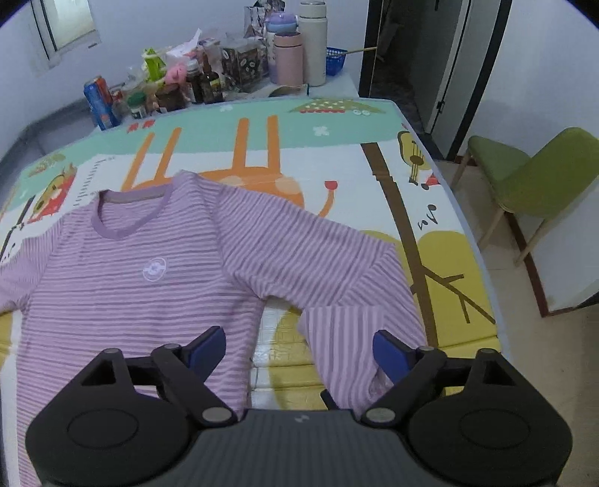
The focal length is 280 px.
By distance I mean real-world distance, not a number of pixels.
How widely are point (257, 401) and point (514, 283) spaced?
1.48 metres

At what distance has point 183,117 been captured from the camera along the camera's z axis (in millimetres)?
550

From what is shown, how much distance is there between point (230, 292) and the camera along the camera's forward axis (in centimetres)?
30.1

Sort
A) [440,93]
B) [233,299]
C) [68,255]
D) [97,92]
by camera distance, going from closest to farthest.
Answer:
[233,299] → [68,255] → [97,92] → [440,93]

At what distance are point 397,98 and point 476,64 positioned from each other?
1095mm

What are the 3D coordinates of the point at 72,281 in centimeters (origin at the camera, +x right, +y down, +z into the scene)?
(-34.1, 2.6, 31.7)

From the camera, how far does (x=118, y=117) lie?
1.849 ft

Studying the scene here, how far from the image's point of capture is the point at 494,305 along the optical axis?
1.019ft

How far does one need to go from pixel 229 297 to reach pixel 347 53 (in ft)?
2.44

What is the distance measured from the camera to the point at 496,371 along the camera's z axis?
7.1 centimetres

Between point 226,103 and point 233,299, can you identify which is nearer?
point 233,299

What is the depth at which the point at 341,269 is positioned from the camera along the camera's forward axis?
32.8cm

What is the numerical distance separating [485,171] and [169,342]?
128.0 centimetres

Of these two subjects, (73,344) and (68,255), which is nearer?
(73,344)

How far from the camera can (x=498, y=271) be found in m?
1.20

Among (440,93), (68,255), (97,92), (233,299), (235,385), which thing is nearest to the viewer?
(235,385)

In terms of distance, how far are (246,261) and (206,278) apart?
0.05m

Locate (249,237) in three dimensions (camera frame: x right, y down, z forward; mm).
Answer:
(-63, -33, 344)

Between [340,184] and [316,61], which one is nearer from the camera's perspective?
[340,184]

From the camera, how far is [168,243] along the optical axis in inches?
13.56

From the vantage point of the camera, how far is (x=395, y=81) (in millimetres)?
2263

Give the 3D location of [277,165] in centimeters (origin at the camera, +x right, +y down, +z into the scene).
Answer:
(-3.9, -16.5, 45.1)

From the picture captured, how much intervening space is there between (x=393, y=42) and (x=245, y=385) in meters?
3.45
